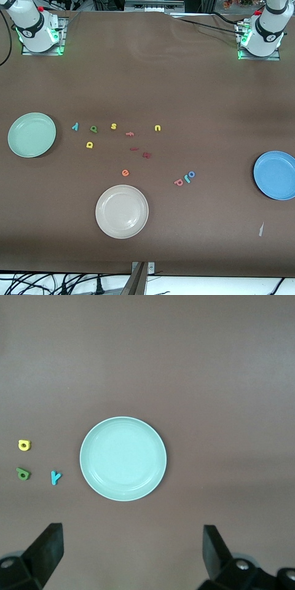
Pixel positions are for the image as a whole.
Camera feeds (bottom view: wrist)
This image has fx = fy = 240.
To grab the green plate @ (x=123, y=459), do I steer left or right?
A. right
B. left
B.
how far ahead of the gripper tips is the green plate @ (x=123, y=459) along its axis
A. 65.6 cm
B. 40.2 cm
B.
